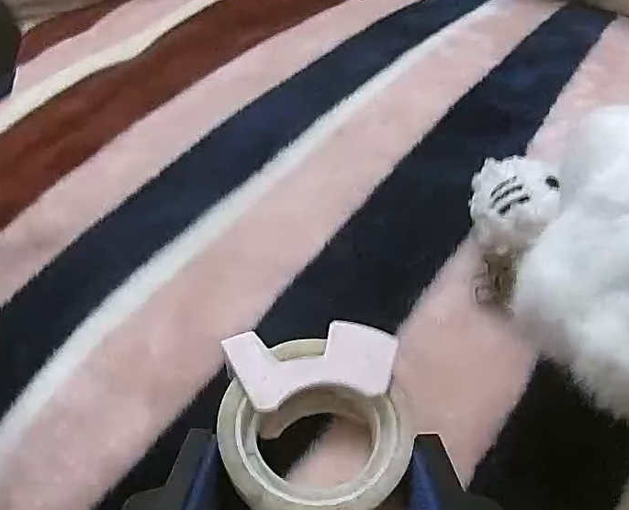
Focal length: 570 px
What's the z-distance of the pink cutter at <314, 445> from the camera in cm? Approximately 12.3 centimeters.
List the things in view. Striped blanket, tape roll with a pale pink cutter, fluffy white item with a small knitted head and metal clip, gripper fingers
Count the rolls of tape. One
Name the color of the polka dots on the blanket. It has stripes, not polka dots
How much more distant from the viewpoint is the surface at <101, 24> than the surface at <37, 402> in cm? Approximately 19.6 centimeters.
